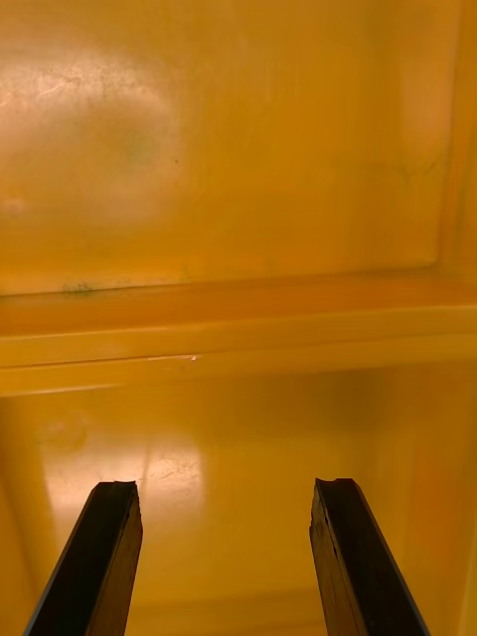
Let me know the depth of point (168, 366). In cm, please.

roughly 18.6 centimeters

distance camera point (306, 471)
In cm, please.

roughly 28.8 centimeters

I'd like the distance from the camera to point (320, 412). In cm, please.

roughly 27.5 centimeters

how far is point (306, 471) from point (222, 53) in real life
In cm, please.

roughly 27.7 centimeters

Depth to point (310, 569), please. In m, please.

roughly 0.315 meters

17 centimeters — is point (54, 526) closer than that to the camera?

nope

